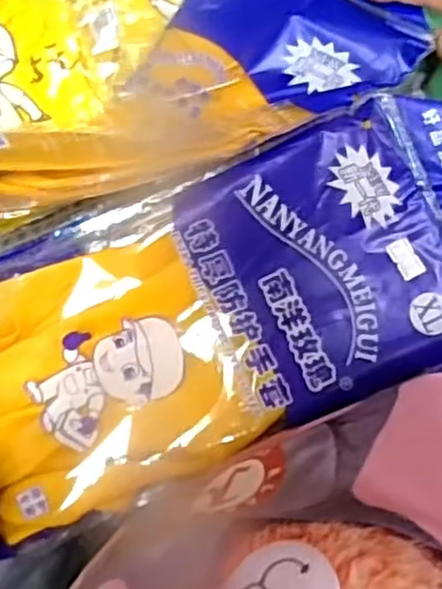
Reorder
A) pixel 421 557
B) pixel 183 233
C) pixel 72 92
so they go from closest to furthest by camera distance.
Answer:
pixel 421 557 → pixel 183 233 → pixel 72 92

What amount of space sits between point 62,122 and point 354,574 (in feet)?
1.08

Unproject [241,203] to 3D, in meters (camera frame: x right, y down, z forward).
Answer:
(0.011, -0.048, 0.363)

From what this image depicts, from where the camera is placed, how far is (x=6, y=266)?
375 mm

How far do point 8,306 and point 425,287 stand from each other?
0.724 ft

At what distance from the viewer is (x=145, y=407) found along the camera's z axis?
1.222 feet

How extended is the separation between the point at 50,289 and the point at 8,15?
17.4 cm

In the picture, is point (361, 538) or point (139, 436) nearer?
point (361, 538)

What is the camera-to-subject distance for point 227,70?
404 mm

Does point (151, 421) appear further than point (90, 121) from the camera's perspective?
No

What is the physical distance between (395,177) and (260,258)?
0.08m

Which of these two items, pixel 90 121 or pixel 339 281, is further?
pixel 90 121

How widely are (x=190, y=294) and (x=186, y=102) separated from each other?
0.401 ft

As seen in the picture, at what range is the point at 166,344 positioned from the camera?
1.222 feet

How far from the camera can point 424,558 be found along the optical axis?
0.20 meters

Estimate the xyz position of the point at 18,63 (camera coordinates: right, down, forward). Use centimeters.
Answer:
(-12.6, -14.3, 41.9)

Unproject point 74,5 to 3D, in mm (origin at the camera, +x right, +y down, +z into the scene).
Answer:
(-92, -180, 421)

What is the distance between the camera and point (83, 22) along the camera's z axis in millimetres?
426

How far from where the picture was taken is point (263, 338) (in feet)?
1.22

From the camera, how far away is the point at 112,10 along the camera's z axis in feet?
1.41

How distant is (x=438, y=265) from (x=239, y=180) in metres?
0.12

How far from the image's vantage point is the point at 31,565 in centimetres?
43.9

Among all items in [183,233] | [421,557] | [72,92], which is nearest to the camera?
[421,557]
